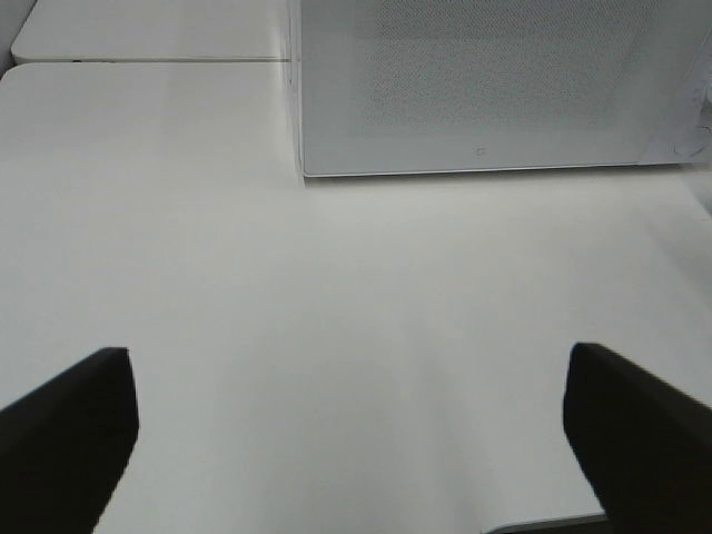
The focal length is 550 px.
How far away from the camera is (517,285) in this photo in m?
0.456

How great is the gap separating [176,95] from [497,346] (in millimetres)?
449

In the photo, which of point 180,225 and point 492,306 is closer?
point 492,306

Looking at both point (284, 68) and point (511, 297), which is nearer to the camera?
point (511, 297)

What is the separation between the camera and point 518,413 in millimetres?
378

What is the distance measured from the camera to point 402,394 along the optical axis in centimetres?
38.7

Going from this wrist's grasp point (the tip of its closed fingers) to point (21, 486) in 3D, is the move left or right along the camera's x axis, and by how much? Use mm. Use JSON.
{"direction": "left", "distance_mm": 49}

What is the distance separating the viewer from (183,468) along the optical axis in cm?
34.8

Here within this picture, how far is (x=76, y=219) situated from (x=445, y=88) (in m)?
0.341

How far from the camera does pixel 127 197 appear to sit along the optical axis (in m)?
0.512

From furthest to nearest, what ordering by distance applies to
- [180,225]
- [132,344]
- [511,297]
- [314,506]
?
1. [180,225]
2. [511,297]
3. [132,344]
4. [314,506]

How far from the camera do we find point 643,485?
95 mm

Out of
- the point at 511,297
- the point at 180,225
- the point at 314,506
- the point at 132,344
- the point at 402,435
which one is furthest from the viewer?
the point at 180,225

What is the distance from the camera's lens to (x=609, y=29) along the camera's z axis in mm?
429

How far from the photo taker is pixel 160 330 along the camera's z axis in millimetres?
415

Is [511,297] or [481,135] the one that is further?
[481,135]

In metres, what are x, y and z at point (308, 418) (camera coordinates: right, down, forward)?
(-0.031, 0.119, 0.373)

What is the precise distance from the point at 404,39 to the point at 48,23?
0.551 metres

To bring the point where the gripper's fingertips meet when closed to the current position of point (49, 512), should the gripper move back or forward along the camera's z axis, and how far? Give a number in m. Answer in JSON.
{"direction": "back", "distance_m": 0.033}

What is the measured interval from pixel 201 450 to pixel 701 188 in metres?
0.513

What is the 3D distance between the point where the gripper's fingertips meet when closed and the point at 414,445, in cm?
26.6

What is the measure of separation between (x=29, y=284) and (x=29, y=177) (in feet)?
0.450

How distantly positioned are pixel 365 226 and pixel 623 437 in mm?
399

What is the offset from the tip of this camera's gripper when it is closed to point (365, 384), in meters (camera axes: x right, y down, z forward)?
(0.008, 0.069, 0.271)

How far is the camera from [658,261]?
1.569 feet

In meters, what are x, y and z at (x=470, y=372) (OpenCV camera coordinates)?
(0.084, 0.094, 0.399)

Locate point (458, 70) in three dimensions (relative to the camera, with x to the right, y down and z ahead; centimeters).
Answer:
(8.4, -13.8, 44.2)
